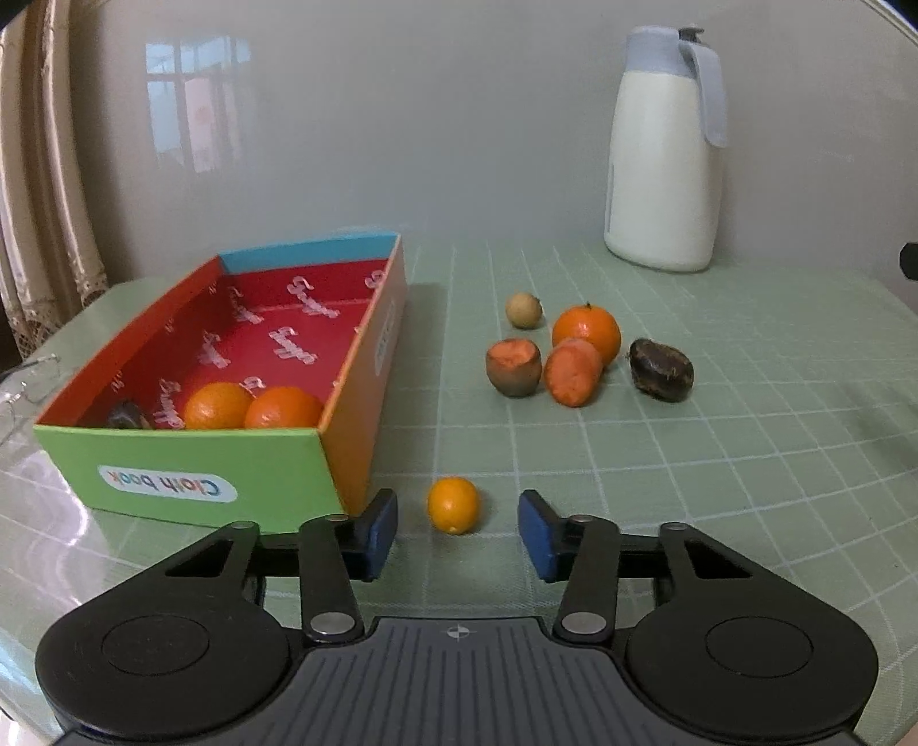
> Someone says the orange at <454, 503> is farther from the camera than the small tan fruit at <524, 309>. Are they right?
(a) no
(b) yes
a
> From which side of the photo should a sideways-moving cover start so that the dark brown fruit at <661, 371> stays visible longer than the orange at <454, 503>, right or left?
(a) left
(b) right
a
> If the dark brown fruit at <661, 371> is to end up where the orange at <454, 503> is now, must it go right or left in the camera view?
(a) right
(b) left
b
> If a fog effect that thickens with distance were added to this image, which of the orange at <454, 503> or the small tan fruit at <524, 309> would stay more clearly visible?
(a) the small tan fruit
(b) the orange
b
